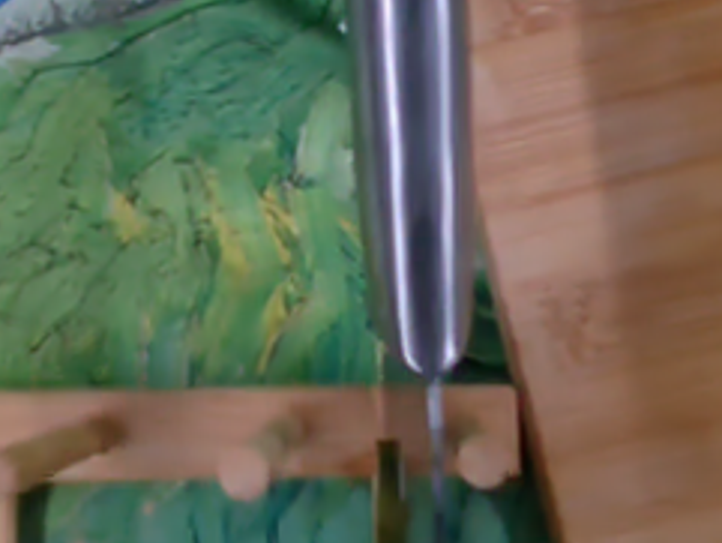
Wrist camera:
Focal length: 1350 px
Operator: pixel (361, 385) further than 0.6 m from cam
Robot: No.
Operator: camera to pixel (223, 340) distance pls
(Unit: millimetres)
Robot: ~340 mm.
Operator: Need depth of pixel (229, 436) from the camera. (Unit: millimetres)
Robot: ~327 mm.
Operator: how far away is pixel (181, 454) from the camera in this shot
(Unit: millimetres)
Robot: ~327 mm.
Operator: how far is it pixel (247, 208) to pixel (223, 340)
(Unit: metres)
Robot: ~0.033 m.
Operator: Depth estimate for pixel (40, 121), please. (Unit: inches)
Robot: ~13.3 in.
